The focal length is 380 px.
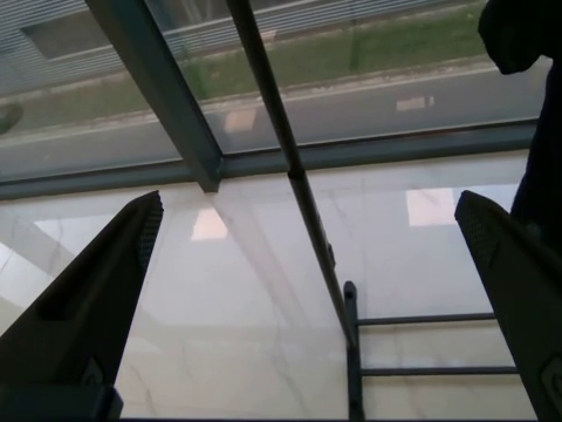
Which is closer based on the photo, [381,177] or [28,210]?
[381,177]

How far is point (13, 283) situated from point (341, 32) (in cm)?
160.3

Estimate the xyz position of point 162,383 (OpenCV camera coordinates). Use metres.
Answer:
(-0.364, 0.529, 1.146)

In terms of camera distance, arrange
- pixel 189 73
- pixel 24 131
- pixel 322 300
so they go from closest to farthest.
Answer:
pixel 322 300 → pixel 189 73 → pixel 24 131

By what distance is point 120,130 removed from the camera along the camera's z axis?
1.595 metres

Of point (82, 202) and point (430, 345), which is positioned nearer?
point (430, 345)

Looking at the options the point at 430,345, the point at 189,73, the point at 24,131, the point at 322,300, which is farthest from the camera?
the point at 24,131

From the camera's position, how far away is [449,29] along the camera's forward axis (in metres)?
1.139

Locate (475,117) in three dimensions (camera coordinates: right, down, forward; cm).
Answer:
(70.0, -33.4, 137.8)

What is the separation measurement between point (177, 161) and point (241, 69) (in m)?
0.562

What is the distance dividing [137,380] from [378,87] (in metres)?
1.243

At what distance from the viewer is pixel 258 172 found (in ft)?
5.183

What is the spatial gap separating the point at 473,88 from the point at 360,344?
0.921 metres

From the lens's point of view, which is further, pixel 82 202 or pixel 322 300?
pixel 82 202

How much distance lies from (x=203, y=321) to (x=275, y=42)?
0.936m

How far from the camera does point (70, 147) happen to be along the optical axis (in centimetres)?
170.8

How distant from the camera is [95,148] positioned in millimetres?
1697

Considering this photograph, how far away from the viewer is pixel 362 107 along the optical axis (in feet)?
4.552

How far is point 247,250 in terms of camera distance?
1376 millimetres

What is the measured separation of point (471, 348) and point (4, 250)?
75.10 inches

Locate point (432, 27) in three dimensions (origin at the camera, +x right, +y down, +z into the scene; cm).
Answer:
(45.0, -54.6, 114.0)

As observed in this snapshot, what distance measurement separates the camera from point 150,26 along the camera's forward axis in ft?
3.905

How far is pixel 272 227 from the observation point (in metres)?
1.410
